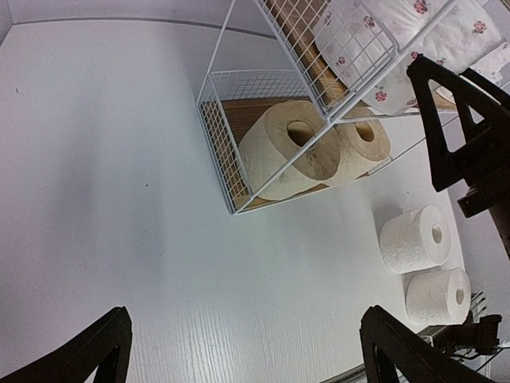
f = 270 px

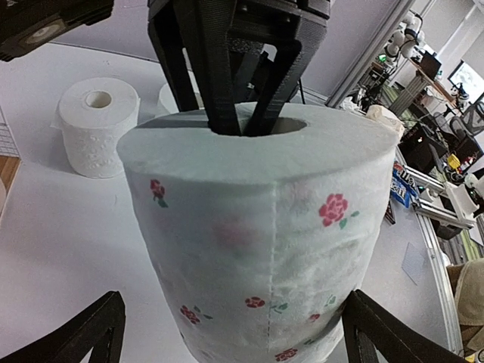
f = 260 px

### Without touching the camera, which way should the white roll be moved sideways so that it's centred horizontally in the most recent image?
right

